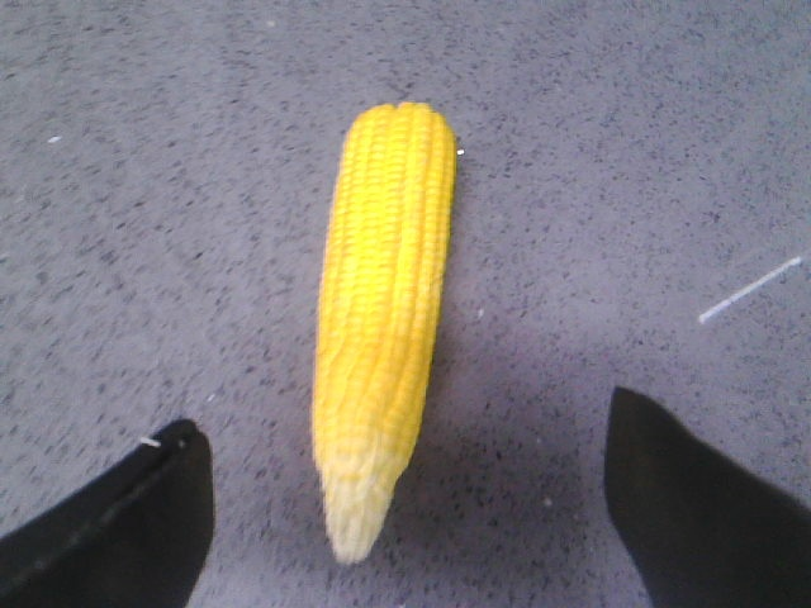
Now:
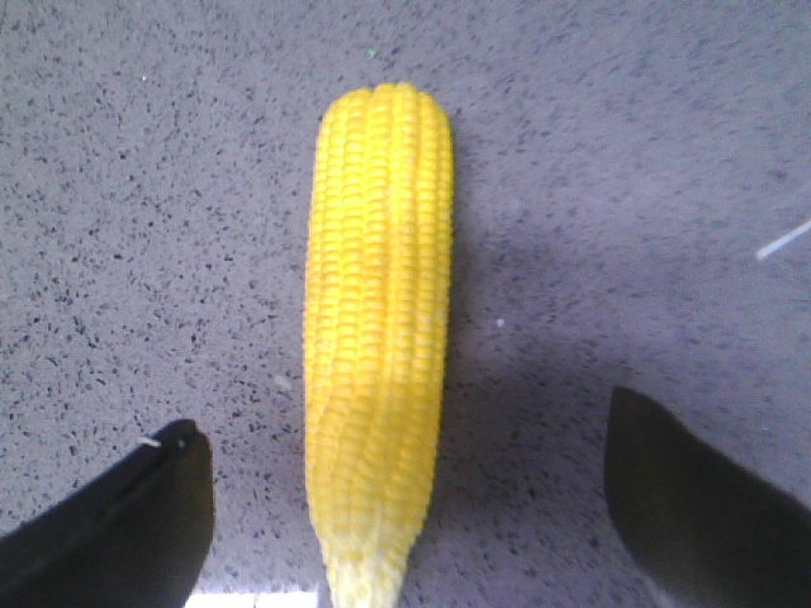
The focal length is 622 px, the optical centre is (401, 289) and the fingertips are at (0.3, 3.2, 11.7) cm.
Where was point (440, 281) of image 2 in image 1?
[438, 263]
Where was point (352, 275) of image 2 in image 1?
[369, 247]
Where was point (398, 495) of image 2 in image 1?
[393, 428]
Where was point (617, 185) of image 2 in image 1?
[584, 211]
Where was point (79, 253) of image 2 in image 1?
[123, 221]
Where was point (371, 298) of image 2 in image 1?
[384, 265]
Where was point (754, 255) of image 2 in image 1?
[691, 277]
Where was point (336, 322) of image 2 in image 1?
[352, 284]
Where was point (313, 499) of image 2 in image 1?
[320, 431]
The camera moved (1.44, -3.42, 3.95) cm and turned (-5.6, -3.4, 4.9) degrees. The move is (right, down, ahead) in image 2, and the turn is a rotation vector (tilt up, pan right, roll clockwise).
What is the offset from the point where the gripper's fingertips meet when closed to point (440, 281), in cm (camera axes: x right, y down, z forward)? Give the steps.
Same point in image 1: (438, 263)
Lens distortion: small
Without the rotation = (438, 263) rotated by (5.6, 3.4, -4.9) degrees = (471, 197)
Shift in y = 197 - 281 = -84 px
Pixels from centre = 197 - 289 = -92 px
Depth = (focal length * move down - pixels from centre * move ahead) / shift = (622 * (-3.42) - (-92) * 3.95) / (-84) = (-2127.24 - (-363.4)) / (-84) = -1763.84 / (-84) = 21.0 cm
Right of the camera = (x - centre x) * depth / focal length = (440 - 401) * 21.0 / 622 = 1.3 cm
Down from the camera = (y - centre y) * depth / focal length = (281 - 289) * 21.0 / 622 = -0.3 cm
From the fingertips = (right, down, depth) - fingertips = (1.3, -0.3, 21.0) - (0.3, 3.2, 11.7) = (1.0, -3.5, 9.3) cm
Between the fingers? no
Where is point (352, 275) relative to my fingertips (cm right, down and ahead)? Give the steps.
Same point in image 1: (369, 247)
Lens distortion: small
Without the rotation = (369, 247) rotated by (5.6, 3.4, -4.9) degrees = (400, 187)
Shift in y = 187 - 275 = -88 px
Pixels from centre = 187 - 289 = -102 px
Depth = (focal length * move down - pixels from centre * move ahead) / shift = (622 * (-3.42) - (-102) * 3.95) / (-88) = (-2127.24 - (-402.9)) / (-88) = -1724.34 / (-88) = 19.6 cm
Right of the camera = (x - centre x) * depth / focal length = (352 - 401) * 19.6 / 622 = -1.5 cm
Down from the camera = (y - centre y) * depth / focal length = (275 - 289) * 19.6 / 622 = -0.4 cm
From the fingertips = (right, down, depth) - fingertips = (-1.5, -0.4, 19.6) - (0.3, 3.2, 11.7) = (-1.8, -3.6, 7.9) cm
Between the fingers? no
